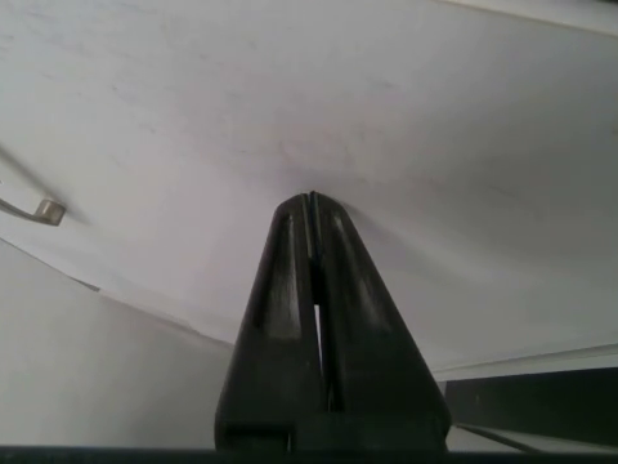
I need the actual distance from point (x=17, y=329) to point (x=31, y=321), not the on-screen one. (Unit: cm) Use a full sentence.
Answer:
Point (x=17, y=329) and point (x=31, y=321) are 2.8 centimetres apart.
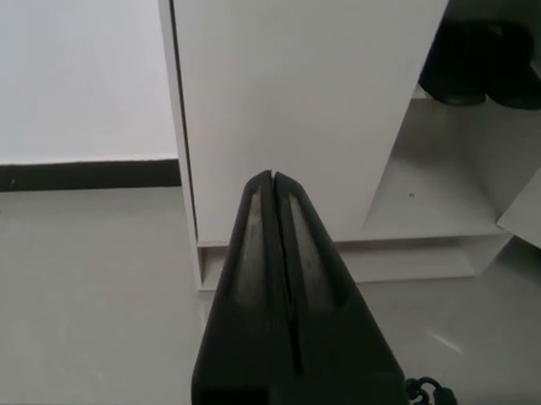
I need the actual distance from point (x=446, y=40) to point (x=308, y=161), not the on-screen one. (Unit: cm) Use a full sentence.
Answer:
Point (x=446, y=40) and point (x=308, y=161) are 27.5 centimetres apart.
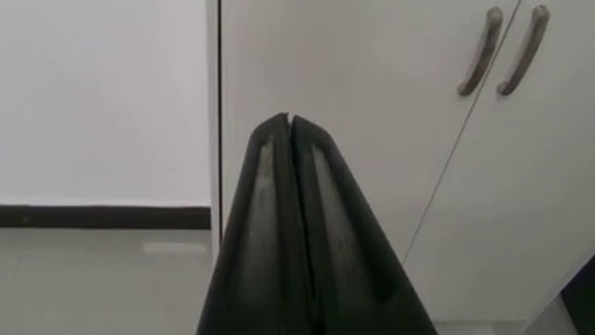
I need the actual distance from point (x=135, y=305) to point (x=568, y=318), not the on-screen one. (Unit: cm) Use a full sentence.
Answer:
Point (x=135, y=305) and point (x=568, y=318) are 79.8 centimetres apart.
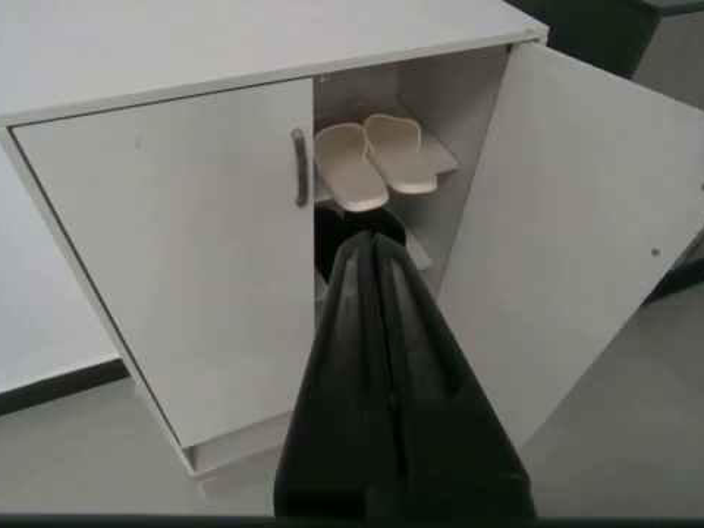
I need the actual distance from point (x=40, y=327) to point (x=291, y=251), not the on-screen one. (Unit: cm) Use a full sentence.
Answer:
Point (x=40, y=327) and point (x=291, y=251) are 57.1 centimetres apart.
